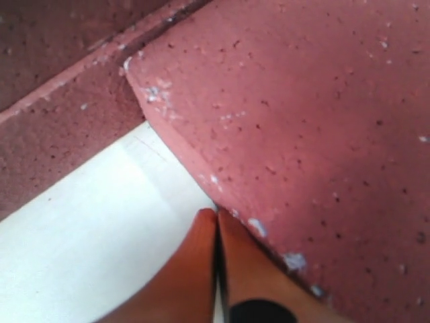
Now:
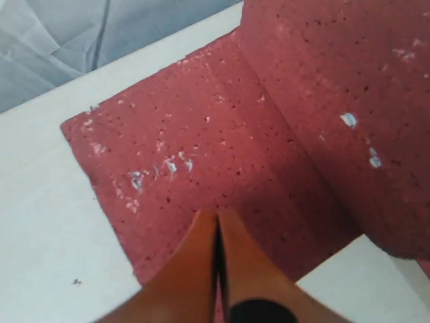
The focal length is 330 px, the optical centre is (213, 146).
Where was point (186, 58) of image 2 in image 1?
out of view
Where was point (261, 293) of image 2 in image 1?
on the gripper
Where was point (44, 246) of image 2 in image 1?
out of view
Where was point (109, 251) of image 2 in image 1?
out of view
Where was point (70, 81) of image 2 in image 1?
out of view
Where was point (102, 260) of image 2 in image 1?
out of view
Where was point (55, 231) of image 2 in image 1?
out of view
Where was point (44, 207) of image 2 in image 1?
out of view
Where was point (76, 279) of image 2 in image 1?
out of view
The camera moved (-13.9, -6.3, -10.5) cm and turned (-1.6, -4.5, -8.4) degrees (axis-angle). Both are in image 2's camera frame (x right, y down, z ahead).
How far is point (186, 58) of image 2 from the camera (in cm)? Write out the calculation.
Same point in image 1: out of view, so can't triangulate
Depth ≈ 17.4 cm
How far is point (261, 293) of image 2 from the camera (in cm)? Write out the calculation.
Same point in image 1: it moves with the camera, so can't triangulate
Depth ≈ 6.7 cm
